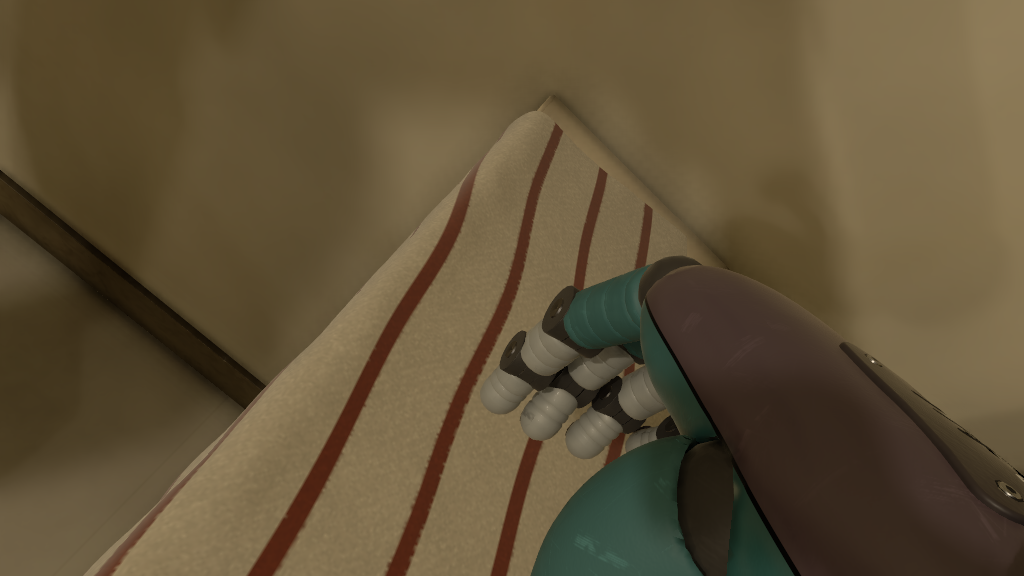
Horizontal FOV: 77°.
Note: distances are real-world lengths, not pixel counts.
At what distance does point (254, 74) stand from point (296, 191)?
5.29 inches

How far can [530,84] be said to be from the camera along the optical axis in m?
0.529

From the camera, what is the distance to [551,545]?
0.107m

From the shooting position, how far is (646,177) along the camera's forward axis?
53.8cm

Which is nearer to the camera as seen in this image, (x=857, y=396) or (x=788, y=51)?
(x=857, y=396)

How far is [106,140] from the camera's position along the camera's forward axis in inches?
32.01

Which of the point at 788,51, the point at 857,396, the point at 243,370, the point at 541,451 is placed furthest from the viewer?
the point at 243,370

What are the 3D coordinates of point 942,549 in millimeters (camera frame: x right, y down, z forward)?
(46, 28, 68)

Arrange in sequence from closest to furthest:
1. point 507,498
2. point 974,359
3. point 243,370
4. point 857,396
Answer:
1. point 857,396
2. point 507,498
3. point 974,359
4. point 243,370

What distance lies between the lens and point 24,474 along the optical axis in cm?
90.0

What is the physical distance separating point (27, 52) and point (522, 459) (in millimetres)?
815

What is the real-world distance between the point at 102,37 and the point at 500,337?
62.6 cm

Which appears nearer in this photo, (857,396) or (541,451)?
(857,396)

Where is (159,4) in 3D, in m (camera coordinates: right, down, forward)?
(-0.351, -0.282, 0.638)

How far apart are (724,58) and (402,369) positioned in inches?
12.55

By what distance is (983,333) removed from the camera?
0.503 m

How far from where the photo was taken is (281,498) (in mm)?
264

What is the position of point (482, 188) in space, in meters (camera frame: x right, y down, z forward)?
(-0.019, -0.065, 0.417)

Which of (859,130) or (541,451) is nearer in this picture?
(541,451)

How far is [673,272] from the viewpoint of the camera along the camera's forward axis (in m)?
0.135

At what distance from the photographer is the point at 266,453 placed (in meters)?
0.266

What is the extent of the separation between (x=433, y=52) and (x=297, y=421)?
1.226 ft
